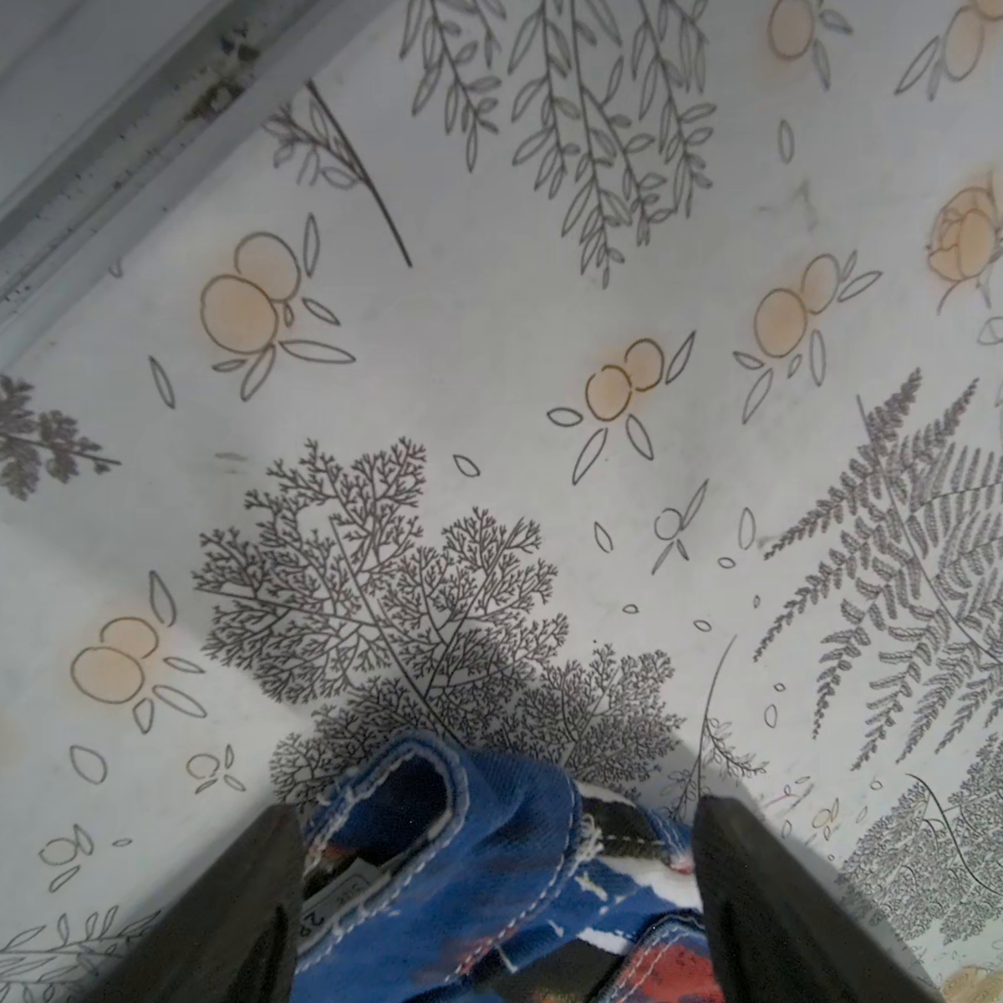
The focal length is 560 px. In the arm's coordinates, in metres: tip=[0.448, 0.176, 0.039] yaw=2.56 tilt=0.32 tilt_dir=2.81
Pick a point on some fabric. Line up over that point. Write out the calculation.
Fabric: pixel (771, 478)
Going straight down, the gripper lands at: (471, 766)
Gap right in the picture: about 0.076 m
Gap up in the picture: about 0.039 m
Picture right, in the arm's axes = (cos(yaw), sin(yaw)) = (cos(2.56), sin(2.56)) = (-0.836, 0.549)
Picture up, in the arm's axes = (-sin(yaw), cos(yaw)) = (-0.549, -0.836)
Move = gap right * picture right + gap up * picture up = 0.076 * (-0.836, 0.549) + 0.039 * (-0.549, -0.836) = (-0.085, 0.009) m
Target = tip + move = (0.448, 0.176) + (-0.085, 0.009) = (0.363, 0.185) m
Distance to move = sqrt((-0.085)^2 + 0.009^2) = 0.085 m
Lined up to begin with (within 0.02 m)? 0.085 >= 0.02, so no
